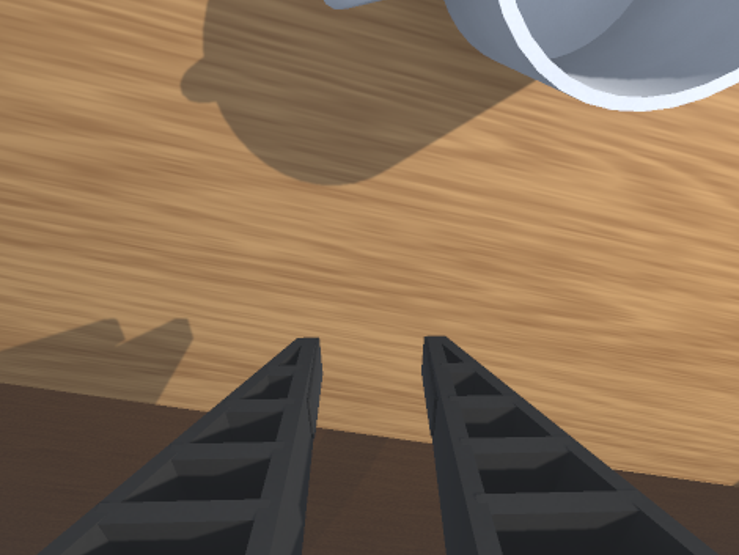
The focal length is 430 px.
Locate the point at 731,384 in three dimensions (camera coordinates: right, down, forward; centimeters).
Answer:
(22.3, 6.6, 25.5)

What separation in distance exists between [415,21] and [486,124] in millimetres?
48

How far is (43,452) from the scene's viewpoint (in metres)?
1.714

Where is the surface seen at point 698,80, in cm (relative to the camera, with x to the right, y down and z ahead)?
(7.5, -4.4, 9.7)

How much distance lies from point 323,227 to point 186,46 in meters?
0.087

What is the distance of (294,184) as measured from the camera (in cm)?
19.6

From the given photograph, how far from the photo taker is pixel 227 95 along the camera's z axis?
0.582ft

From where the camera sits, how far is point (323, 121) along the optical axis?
0.596 feet

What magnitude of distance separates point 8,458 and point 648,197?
232.5cm

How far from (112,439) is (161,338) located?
177.2cm

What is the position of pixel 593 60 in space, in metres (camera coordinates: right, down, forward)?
(0.074, -0.071, 0.143)

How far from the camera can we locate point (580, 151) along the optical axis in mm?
185

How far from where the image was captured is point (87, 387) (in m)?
0.265

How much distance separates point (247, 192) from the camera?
0.651 feet

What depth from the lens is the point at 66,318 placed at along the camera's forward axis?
237 millimetres

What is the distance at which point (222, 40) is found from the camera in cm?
16.8
